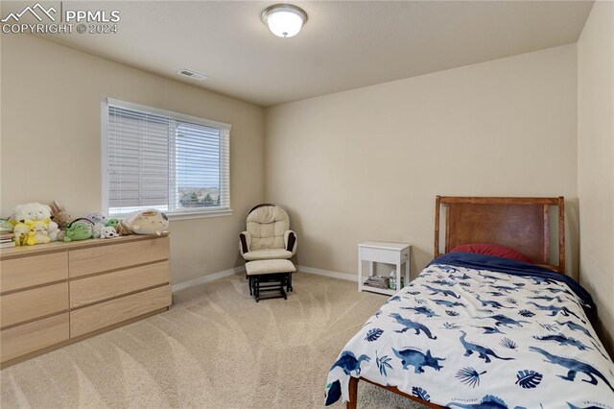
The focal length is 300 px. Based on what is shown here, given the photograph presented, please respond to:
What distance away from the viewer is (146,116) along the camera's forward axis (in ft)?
11.7

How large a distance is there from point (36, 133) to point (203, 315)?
2260 millimetres

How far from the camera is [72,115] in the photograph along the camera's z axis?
116 inches

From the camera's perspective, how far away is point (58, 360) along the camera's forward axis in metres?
2.27

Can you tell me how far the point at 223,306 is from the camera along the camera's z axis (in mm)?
3332

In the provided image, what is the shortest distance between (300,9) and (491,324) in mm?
2467

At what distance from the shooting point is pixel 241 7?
2.30 meters

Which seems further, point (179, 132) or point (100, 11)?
point (179, 132)

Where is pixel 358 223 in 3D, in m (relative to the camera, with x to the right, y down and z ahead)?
(0.72, 0.26, 4.27)

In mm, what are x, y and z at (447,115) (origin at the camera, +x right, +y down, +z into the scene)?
(1645, -1038, 3568)

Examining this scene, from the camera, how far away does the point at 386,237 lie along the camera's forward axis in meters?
4.03

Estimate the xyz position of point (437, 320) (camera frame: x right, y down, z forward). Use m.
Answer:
(0.75, 0.66, 1.74)

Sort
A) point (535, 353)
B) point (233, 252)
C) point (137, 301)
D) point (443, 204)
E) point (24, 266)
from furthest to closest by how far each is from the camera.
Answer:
point (233, 252) → point (443, 204) → point (137, 301) → point (24, 266) → point (535, 353)

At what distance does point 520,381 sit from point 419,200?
267 cm

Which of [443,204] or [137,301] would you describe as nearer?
[137,301]

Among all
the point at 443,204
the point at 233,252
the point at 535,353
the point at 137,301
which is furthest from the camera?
the point at 233,252

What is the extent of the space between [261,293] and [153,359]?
158 centimetres

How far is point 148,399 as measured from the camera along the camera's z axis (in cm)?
184

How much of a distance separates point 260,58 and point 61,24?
66.8 inches

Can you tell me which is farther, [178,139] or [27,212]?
[178,139]

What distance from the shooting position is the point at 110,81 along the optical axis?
3.22 metres

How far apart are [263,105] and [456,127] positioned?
293 cm

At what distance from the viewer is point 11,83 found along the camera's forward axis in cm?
258
